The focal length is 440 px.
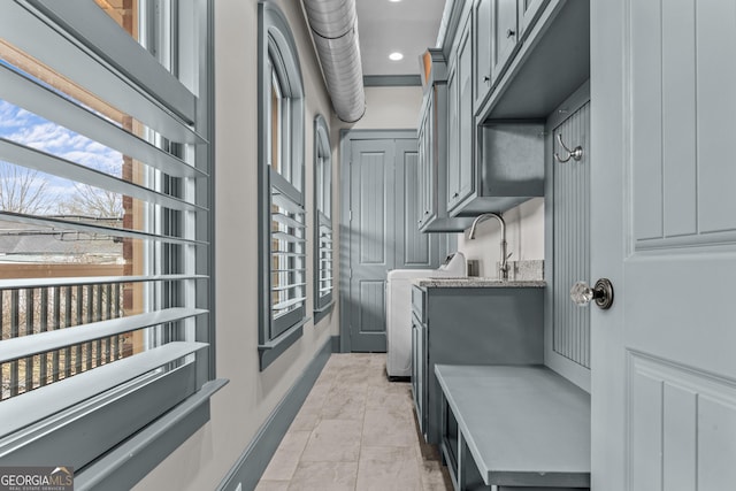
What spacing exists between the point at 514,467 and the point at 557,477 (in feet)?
0.32

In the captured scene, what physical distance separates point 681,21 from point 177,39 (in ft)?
4.37

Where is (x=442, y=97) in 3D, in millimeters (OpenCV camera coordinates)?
(533, -1066, 3164)

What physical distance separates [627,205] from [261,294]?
165 cm

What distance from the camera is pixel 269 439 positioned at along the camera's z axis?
2186 mm

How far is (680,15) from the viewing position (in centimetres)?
68

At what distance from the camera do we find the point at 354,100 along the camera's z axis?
173 inches

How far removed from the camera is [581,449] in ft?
3.78

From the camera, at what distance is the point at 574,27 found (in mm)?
1213

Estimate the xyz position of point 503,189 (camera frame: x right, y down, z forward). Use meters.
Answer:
(0.65, -0.27, 2.12)

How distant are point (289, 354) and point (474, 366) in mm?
1211

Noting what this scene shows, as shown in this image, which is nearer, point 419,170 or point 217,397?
point 217,397

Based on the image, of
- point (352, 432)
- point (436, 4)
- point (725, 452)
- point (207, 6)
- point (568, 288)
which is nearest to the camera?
point (725, 452)

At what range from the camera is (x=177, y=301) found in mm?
1348

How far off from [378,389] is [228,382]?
2.17m

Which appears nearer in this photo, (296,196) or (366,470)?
(366,470)

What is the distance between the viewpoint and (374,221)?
16.5 feet

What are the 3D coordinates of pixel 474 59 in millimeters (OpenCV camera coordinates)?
(523, -916, 2164)

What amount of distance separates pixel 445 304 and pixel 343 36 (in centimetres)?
216

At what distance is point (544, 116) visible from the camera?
2027 mm

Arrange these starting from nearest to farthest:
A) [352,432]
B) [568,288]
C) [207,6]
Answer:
[207,6]
[568,288]
[352,432]

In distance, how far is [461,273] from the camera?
350 centimetres

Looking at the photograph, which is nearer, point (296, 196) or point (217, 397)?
point (217, 397)
